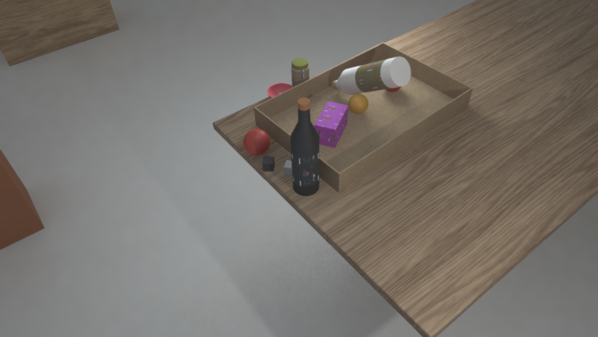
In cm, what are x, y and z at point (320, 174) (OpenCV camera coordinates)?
(6.3, 1.8, 133.9)

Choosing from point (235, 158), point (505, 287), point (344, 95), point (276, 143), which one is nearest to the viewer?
point (276, 143)

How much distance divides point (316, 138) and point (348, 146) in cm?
28.1

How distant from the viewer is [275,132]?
4.725 feet

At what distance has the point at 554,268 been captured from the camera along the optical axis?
1.929 meters

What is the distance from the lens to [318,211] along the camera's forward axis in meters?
1.260

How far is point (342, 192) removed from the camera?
4.284ft

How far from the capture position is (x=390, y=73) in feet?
4.424

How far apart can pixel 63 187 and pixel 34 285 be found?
569mm

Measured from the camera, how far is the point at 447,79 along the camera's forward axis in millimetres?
1577

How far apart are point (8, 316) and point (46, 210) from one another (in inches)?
21.98

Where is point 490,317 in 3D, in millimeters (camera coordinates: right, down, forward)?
(740, 574, 1785)

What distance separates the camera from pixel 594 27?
6.297 ft

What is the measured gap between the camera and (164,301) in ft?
6.147

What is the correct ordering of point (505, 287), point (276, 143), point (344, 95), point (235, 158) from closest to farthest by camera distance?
1. point (276, 143)
2. point (344, 95)
3. point (505, 287)
4. point (235, 158)

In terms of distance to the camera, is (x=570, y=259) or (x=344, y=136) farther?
(x=570, y=259)

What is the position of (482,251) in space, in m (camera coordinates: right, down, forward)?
(0.458, 0.206, 1.153)

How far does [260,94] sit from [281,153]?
4.940 feet

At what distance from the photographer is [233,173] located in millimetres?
2383

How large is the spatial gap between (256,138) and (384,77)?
16.62 inches

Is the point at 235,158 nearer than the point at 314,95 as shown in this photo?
No

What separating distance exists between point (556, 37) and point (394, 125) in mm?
907

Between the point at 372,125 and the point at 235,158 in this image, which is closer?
the point at 372,125
